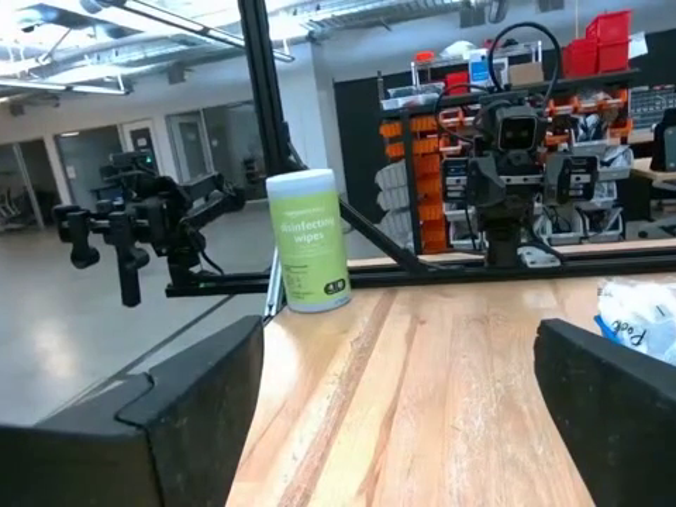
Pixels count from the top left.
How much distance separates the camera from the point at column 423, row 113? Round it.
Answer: 256 centimetres
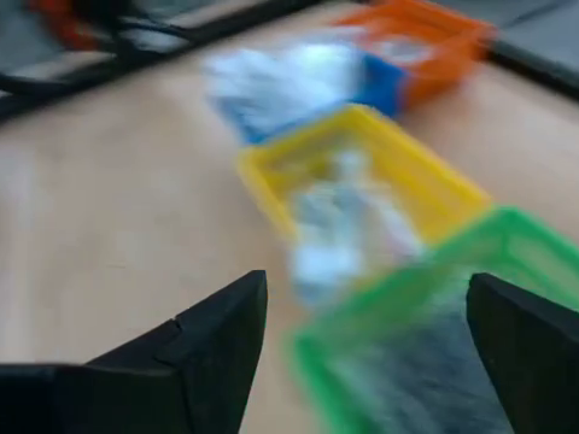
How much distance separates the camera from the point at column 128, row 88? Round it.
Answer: 58 centimetres
